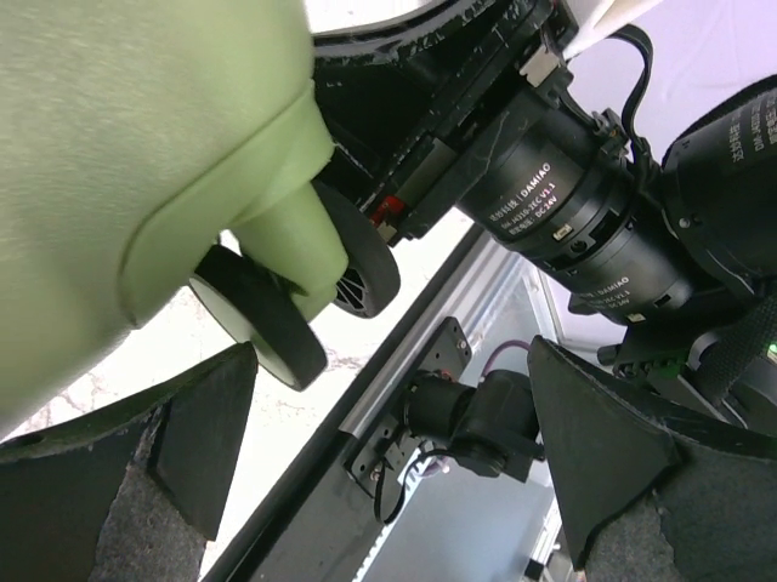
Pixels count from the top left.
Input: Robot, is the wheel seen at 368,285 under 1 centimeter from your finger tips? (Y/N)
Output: N
